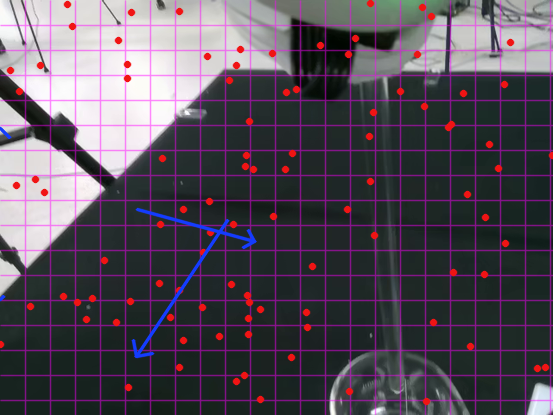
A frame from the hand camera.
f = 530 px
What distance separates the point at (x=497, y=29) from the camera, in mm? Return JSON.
{"result_mm": 2487}

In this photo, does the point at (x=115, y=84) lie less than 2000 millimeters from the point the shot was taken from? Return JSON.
{"result": false}

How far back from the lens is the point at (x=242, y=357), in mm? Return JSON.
{"result_mm": 437}

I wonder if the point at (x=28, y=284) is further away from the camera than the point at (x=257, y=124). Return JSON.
{"result": false}

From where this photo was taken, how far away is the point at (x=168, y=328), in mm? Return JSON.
{"result_mm": 473}

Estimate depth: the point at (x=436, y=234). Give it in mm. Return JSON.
{"result_mm": 512}

